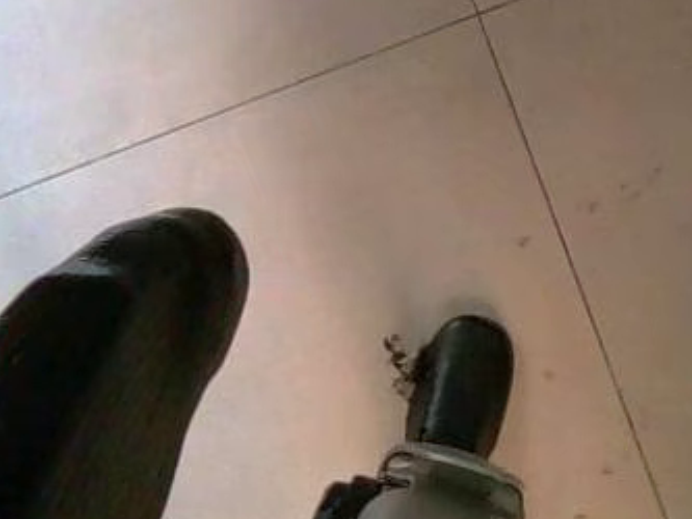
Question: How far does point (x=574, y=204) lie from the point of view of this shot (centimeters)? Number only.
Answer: 64.0

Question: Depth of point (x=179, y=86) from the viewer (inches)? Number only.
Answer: 27.8

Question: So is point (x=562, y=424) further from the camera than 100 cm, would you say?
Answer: no

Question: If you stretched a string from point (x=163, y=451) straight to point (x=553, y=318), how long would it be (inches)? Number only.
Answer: 23.1

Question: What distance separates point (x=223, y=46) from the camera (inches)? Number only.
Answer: 27.5

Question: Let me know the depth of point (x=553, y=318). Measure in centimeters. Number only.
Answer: 64.7

